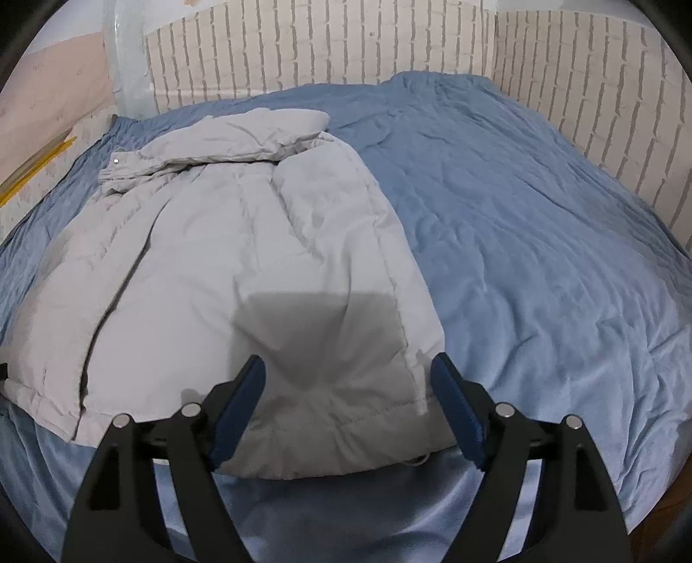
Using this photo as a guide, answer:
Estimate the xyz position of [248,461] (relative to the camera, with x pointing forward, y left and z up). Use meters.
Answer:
(0.105, 0.049, -0.088)

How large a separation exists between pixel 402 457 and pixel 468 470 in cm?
5.0

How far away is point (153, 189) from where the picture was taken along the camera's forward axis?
0.28m

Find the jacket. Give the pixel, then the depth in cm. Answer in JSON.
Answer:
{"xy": [242, 260], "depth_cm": 17.4}

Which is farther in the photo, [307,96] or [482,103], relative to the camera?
[307,96]

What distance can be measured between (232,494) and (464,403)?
0.434ft

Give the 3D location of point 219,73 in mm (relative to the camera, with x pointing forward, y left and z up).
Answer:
(924, 659, 1091)

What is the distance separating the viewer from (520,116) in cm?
63.7

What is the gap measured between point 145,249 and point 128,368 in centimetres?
12.8

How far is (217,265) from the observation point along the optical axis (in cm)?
16.7

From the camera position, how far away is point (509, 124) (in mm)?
596

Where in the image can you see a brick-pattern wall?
(346, 47)

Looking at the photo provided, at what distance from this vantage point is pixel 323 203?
0.658 feet

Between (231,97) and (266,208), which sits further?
(231,97)

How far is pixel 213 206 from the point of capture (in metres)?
0.23

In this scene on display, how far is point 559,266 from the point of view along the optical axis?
0.753ft

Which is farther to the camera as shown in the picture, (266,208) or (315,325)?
(266,208)

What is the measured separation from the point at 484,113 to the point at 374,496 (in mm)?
961

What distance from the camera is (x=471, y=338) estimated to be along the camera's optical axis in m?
0.17
